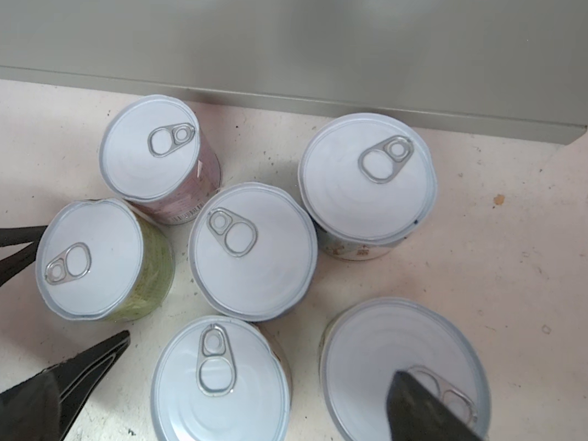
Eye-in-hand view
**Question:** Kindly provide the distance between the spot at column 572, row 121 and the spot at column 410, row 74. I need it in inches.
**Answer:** About 4.2 in

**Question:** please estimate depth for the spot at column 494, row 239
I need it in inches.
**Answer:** About 10.9 in

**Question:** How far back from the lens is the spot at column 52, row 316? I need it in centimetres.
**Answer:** About 26.7 cm

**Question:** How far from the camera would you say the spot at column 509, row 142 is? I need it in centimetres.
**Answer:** About 29.2 cm

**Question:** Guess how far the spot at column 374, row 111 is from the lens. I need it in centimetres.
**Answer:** About 28.6 cm

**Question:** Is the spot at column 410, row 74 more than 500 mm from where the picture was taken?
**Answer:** No

